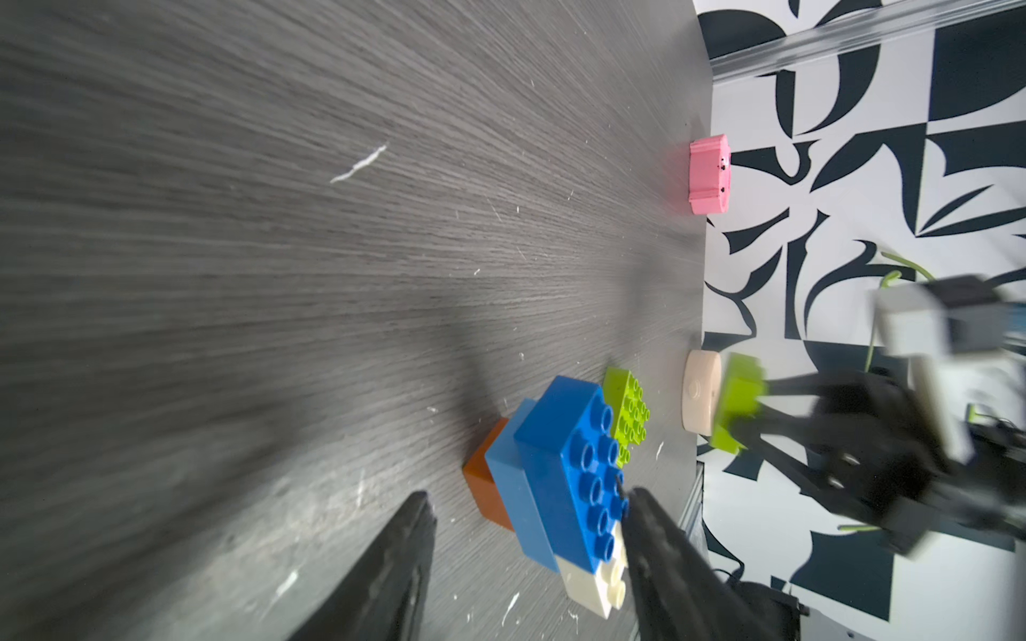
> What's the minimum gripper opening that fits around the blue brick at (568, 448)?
3.4 centimetres.
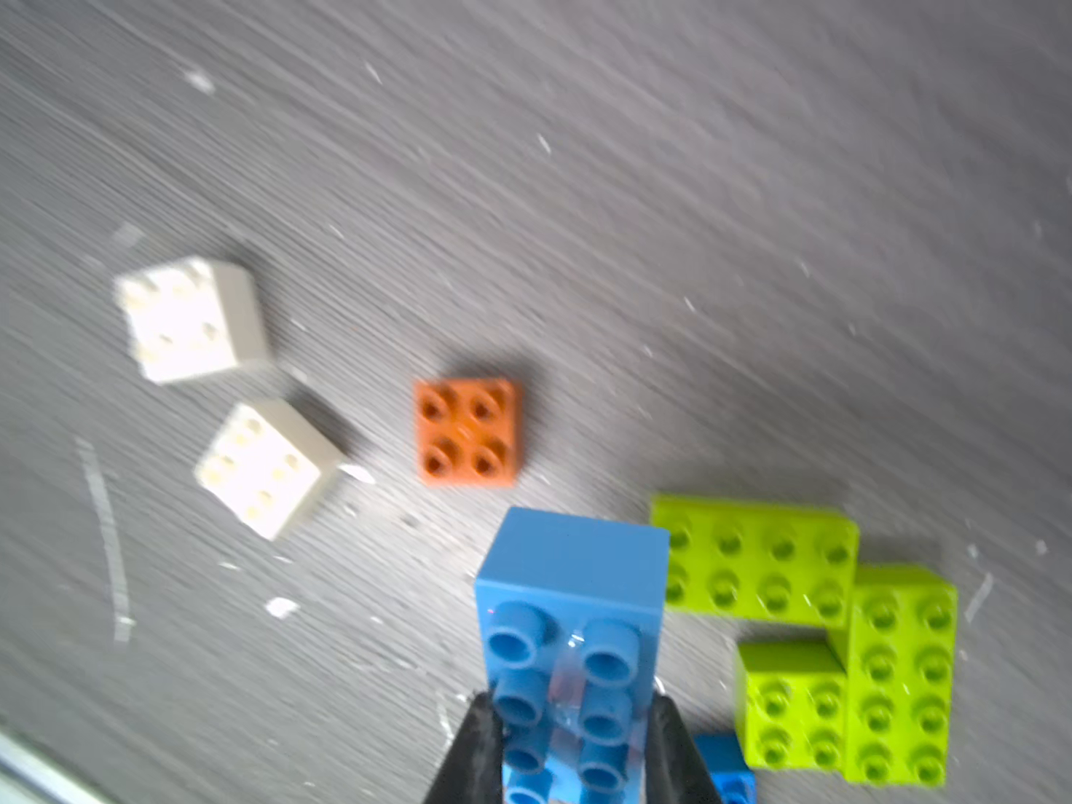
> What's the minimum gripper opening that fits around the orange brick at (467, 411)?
3.2 centimetres.
